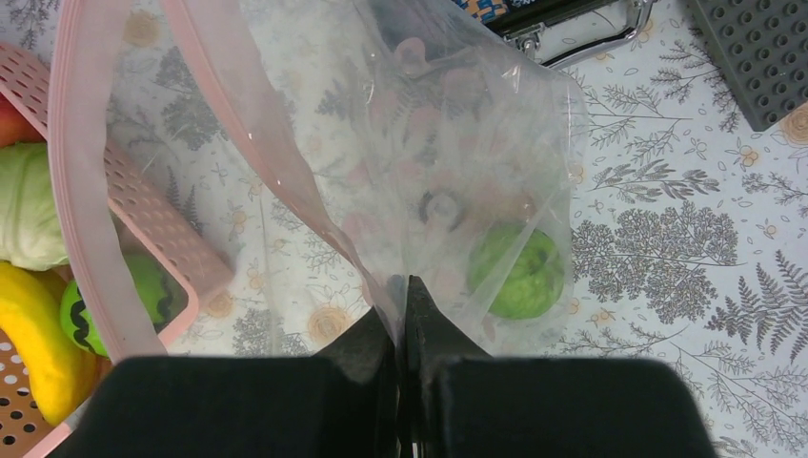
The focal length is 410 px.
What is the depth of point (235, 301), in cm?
37.6
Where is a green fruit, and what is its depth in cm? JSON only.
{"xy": [531, 290], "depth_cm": 35.0}
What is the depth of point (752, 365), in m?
0.36
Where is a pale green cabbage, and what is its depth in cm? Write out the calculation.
Position in the image: (31, 245)
Endpoints: (33, 143), (33, 269)
Size in the image = 269 - 143 = 126 px
Real size ≈ 9.5 cm
Depth = focal length × real size / size in the image = 410 × 9.5 / 126 = 30.9 cm
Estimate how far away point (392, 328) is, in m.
0.10
